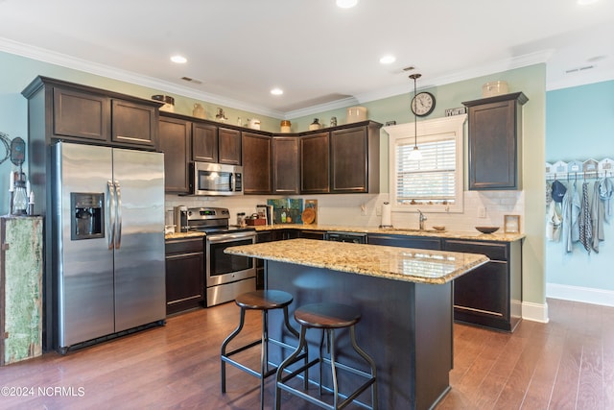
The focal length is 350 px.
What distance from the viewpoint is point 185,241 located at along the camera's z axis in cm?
413

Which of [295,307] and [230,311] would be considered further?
[230,311]

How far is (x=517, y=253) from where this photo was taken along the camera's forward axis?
150 inches

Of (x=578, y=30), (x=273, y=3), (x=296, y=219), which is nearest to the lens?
(x=273, y=3)

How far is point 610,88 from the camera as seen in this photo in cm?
432

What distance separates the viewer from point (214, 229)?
4.62 metres

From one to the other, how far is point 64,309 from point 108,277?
0.42 m

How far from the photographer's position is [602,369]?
107 inches

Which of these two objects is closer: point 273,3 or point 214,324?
point 273,3

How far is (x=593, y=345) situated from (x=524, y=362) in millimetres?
873

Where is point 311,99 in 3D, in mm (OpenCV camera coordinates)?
(66, -1617, 5430)

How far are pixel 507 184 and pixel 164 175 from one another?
147 inches

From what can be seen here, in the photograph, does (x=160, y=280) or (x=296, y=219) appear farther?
(x=296, y=219)

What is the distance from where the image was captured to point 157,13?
2.89 m

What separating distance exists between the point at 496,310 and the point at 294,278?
2.25 m

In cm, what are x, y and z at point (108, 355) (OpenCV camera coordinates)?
(-171, 130, 305)

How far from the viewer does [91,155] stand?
127 inches

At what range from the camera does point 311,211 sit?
5.87m

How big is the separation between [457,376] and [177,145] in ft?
12.6

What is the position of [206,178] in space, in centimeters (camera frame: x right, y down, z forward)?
(-133, -36, 470)

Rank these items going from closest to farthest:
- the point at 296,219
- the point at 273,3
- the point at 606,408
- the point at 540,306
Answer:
the point at 606,408 → the point at 273,3 → the point at 540,306 → the point at 296,219

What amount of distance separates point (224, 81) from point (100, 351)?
10.8 feet

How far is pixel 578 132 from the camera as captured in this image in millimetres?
4547
